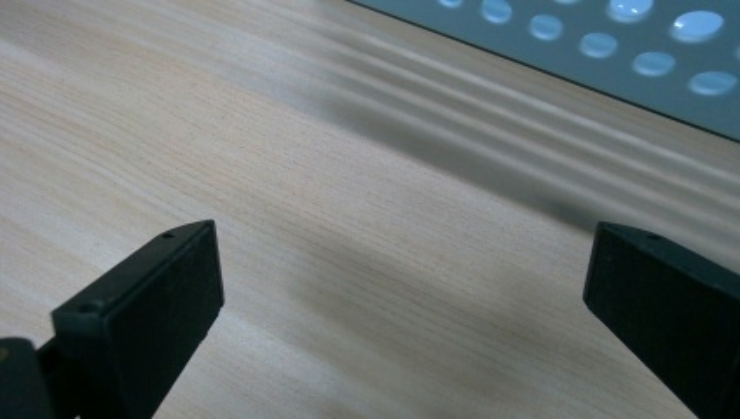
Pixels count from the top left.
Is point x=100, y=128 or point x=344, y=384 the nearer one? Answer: Point x=344, y=384
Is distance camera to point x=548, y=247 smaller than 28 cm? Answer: Yes
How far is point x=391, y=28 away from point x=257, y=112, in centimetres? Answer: Approximately 5.8 cm
